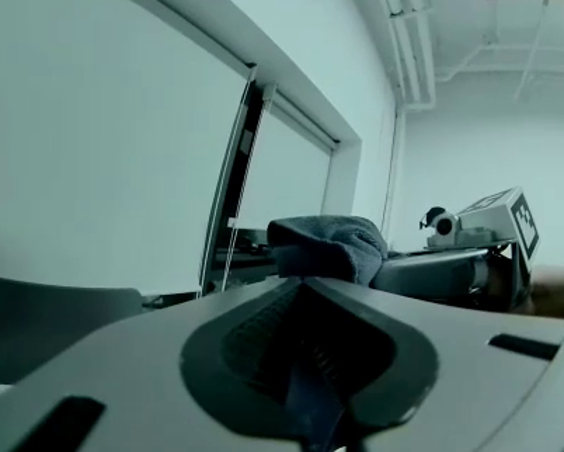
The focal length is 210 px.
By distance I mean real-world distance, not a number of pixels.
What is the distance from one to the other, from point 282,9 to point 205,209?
769mm

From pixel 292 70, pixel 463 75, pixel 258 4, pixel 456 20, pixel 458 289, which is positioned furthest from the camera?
pixel 463 75

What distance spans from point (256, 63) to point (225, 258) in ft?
2.650

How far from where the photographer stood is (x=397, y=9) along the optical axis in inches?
36.37

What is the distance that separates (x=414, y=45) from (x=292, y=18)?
162.4cm

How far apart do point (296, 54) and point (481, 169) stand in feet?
8.123

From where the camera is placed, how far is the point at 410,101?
6.678ft

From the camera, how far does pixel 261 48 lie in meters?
0.568

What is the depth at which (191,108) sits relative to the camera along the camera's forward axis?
552mm

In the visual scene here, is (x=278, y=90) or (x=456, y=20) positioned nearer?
(x=278, y=90)

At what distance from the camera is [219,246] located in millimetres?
867

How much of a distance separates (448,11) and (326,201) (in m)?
2.225

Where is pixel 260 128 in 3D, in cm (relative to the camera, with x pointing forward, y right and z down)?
(84.6, -10.0, -41.7)

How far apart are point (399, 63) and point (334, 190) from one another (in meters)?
1.523

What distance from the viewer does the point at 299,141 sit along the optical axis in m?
1.081

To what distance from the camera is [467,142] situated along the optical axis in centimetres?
180.8

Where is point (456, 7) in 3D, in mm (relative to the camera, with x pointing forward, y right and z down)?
(903, 1627, -1917)

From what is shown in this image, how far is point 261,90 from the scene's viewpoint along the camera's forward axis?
0.818m

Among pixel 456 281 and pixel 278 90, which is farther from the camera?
pixel 278 90

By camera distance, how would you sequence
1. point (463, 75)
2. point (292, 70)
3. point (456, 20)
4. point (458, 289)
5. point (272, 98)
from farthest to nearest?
point (463, 75)
point (456, 20)
point (272, 98)
point (292, 70)
point (458, 289)

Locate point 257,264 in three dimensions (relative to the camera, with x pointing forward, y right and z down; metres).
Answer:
(1.151, -0.130, 0.207)

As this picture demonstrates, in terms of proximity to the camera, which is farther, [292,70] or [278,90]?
[278,90]

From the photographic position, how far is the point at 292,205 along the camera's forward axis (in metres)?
1.162
